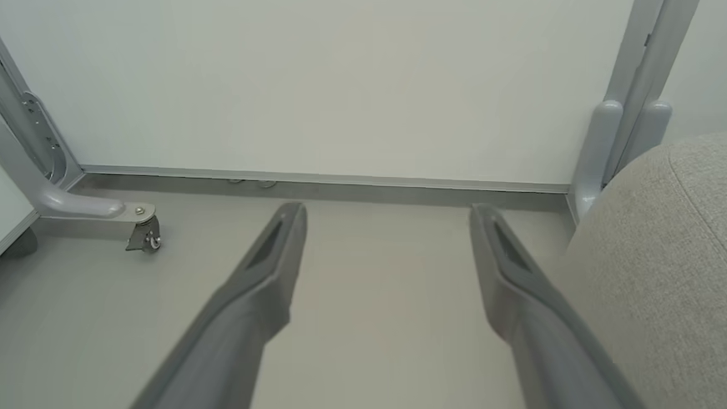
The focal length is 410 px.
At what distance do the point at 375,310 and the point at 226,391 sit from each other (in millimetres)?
561

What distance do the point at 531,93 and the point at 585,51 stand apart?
0.288 ft

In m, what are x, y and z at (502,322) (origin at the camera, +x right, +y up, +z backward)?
(0.029, -0.025, -0.086)

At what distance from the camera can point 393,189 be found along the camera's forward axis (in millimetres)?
814

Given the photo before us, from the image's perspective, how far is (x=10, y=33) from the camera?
64.3 centimetres

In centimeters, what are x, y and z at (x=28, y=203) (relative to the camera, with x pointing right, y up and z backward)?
(-57.3, 0.2, -69.8)

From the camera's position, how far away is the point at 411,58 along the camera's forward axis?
0.58 meters

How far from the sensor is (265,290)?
8.4 cm

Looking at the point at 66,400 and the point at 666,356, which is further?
the point at 66,400

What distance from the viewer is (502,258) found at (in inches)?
3.47

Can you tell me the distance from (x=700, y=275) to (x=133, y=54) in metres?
0.75

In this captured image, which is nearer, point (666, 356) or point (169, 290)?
point (666, 356)

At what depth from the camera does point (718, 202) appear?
275 millimetres

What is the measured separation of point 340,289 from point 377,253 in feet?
0.30

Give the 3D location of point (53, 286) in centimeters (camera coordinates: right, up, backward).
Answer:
(-52.3, -13.9, -69.7)

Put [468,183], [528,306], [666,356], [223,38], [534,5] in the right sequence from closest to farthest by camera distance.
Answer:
1. [528,306]
2. [666,356]
3. [534,5]
4. [223,38]
5. [468,183]

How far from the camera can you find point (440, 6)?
525mm

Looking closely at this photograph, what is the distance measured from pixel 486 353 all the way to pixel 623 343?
26.8cm

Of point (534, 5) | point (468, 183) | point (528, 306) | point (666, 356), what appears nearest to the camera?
point (528, 306)

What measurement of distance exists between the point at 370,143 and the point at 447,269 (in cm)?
24.1

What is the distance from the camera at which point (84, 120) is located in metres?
0.74

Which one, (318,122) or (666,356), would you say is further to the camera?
(318,122)

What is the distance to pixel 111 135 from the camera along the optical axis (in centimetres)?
75.8
